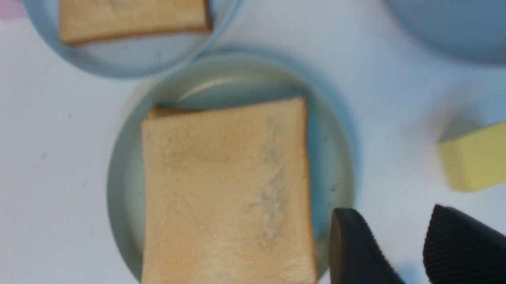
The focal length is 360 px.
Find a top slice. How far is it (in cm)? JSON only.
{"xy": [225, 189], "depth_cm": 26.4}
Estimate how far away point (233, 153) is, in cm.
26.6
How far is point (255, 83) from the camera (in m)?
0.301
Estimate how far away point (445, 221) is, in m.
0.107
